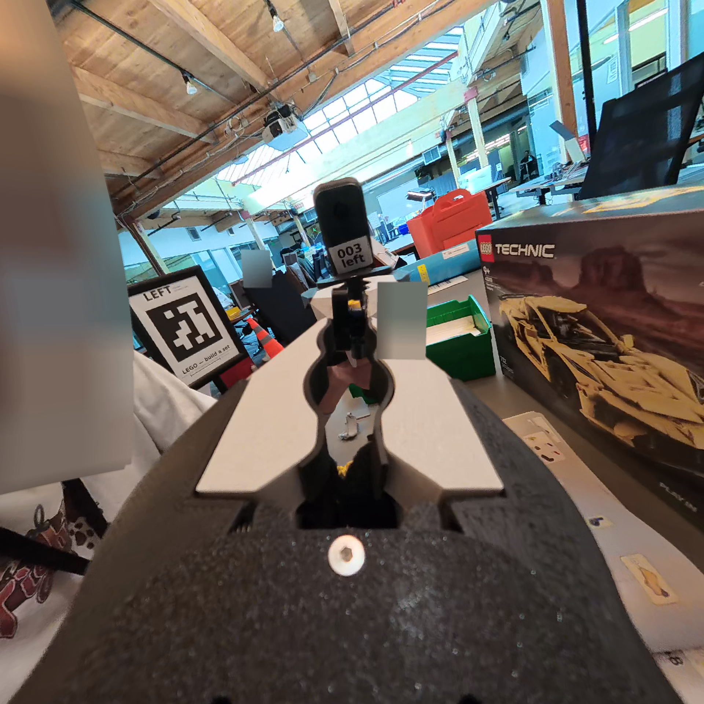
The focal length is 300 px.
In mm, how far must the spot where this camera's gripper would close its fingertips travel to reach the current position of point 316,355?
51

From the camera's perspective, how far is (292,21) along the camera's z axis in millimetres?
3500

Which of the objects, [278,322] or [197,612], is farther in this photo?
[278,322]

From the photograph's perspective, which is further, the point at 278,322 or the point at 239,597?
the point at 278,322

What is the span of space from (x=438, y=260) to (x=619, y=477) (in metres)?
1.049

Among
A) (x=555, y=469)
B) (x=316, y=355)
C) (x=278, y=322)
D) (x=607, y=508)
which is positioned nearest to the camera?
(x=316, y=355)

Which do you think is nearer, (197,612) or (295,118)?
(197,612)

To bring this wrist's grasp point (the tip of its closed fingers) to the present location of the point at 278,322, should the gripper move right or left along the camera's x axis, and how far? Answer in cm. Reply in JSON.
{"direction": "left", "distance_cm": 37.2}

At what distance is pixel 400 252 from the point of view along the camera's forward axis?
2912 millimetres

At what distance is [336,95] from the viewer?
4.442 m

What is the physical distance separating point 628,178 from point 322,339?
5.049 feet

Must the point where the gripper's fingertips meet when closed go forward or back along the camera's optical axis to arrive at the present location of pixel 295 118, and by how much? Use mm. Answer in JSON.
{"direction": "forward", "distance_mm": 4025}

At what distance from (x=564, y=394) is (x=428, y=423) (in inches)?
14.96

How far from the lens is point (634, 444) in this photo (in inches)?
11.17

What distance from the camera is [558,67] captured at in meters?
3.714

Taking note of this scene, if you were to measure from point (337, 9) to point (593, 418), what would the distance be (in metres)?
4.857

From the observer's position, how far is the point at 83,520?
34.4 cm

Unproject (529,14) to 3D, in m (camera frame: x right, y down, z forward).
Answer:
(2.711, -5.155, 4.516)

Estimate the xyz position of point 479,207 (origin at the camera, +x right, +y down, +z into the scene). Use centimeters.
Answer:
(55.2, -62.9, 128.4)

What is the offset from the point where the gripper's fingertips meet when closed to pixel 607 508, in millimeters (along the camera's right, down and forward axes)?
(240, 162, 125)

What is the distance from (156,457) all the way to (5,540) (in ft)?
0.491

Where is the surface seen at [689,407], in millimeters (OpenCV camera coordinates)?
(249, 41, 218)

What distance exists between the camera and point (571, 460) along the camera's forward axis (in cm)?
34.7

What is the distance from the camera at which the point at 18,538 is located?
0.289 m

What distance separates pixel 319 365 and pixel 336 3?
485.6 cm

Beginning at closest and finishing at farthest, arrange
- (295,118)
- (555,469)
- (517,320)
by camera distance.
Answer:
(555,469), (517,320), (295,118)

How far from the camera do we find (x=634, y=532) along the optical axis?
243 millimetres
